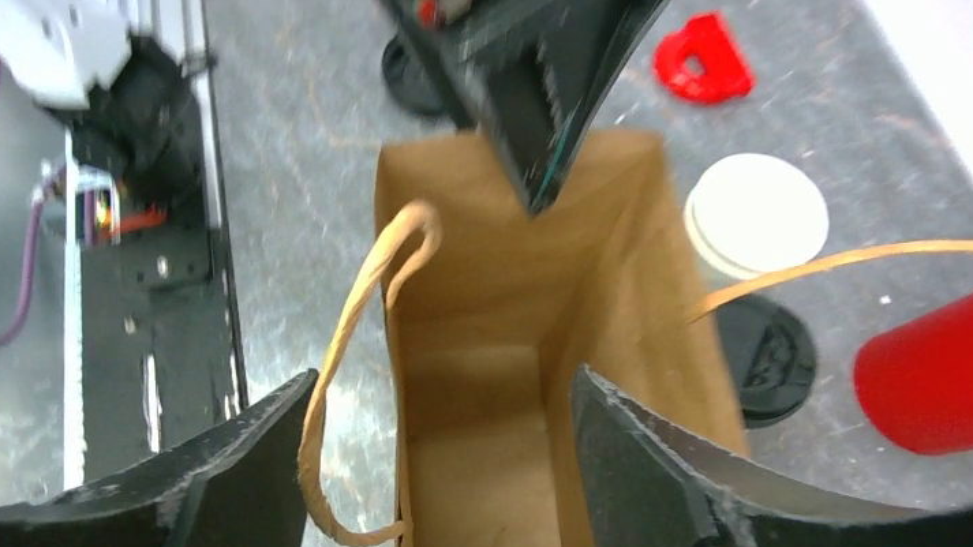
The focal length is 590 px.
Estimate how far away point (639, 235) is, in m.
0.270
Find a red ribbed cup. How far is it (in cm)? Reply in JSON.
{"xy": [943, 373], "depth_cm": 40.6}
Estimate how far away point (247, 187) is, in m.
0.525
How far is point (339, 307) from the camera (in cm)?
48.9
